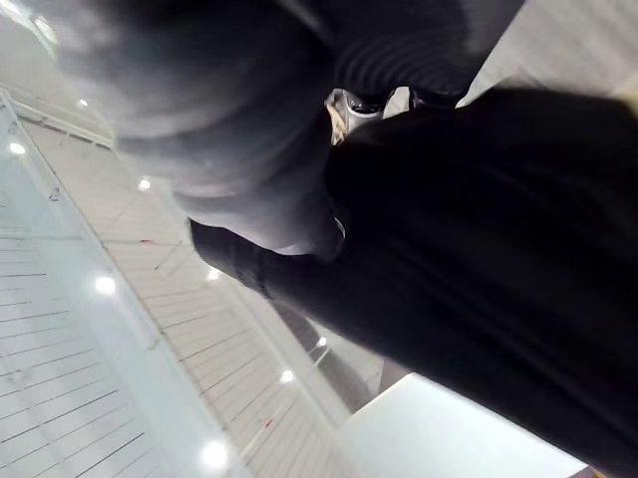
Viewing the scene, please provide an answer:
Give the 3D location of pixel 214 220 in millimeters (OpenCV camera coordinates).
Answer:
(-23, -7, 73)

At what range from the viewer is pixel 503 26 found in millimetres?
57

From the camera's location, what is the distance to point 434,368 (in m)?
0.096

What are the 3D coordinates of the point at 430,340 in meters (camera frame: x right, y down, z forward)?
(0.037, 0.028, 0.094)

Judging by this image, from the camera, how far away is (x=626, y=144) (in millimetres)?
111

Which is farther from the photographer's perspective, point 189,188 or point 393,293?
point 393,293

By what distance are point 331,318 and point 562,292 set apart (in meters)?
0.103

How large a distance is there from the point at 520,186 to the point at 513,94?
4.26 inches

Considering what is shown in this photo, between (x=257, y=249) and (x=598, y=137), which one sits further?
(x=598, y=137)

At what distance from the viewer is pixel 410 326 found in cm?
9.4

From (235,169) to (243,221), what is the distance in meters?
0.016

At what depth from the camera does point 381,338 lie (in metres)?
0.093

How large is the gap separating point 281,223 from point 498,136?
104mm

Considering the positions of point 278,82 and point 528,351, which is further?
point 528,351

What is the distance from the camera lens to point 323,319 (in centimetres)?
9.8

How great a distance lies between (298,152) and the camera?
2.41 inches

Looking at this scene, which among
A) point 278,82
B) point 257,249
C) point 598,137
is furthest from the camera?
point 598,137

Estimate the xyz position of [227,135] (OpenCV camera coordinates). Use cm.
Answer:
(-1.4, -2.0, 5.2)

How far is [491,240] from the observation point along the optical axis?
112mm

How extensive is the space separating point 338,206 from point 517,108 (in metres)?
0.152

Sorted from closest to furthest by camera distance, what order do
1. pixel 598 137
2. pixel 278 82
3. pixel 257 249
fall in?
pixel 278 82 → pixel 257 249 → pixel 598 137

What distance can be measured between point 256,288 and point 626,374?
165 millimetres

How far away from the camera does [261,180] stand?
6.1 cm
